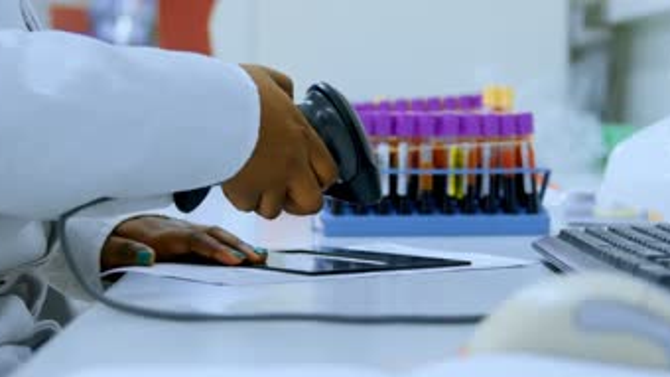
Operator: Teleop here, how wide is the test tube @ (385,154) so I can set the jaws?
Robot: Maybe 1.2 cm.
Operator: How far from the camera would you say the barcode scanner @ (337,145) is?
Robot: Approximately 107.6 cm.
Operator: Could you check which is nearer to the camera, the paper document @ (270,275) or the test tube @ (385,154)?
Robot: The paper document is in front.
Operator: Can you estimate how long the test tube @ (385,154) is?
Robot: About 8.6 cm, I think.
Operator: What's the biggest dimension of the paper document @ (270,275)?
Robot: Around 28.5 cm long.
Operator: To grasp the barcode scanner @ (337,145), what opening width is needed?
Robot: Best guess: 8.3 cm.
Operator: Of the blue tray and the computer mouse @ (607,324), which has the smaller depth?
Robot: I'd say the computer mouse.
